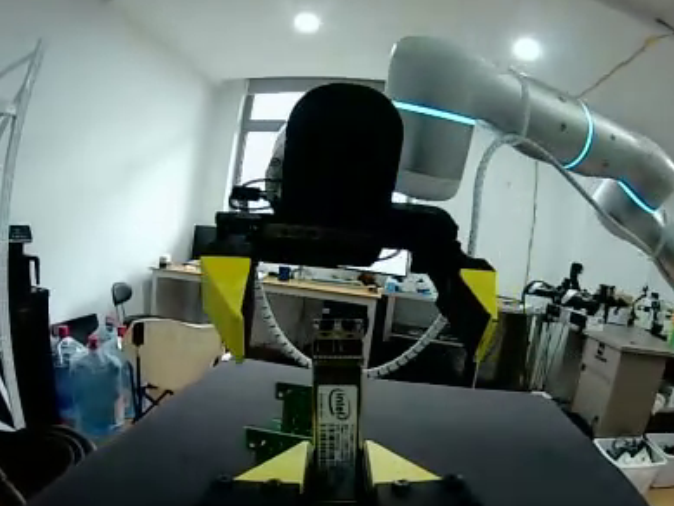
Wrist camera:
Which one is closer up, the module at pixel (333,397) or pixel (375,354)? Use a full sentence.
Of the module at pixel (333,397) and pixel (375,354), the one in front from the camera's view is the module at pixel (333,397).
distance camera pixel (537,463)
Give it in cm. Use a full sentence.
From the lens, pixel (537,463) is about 37.9 centimetres away.
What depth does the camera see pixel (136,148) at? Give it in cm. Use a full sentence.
The camera is separated from pixel (136,148) by 237.2 centimetres.
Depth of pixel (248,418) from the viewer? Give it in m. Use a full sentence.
The z-distance from the camera to pixel (248,418) is 0.467 metres.
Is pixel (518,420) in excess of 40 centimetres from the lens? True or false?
True
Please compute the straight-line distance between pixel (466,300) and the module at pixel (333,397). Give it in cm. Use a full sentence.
Taking depth into account, pixel (466,300) and the module at pixel (333,397) are 8.7 centimetres apart.
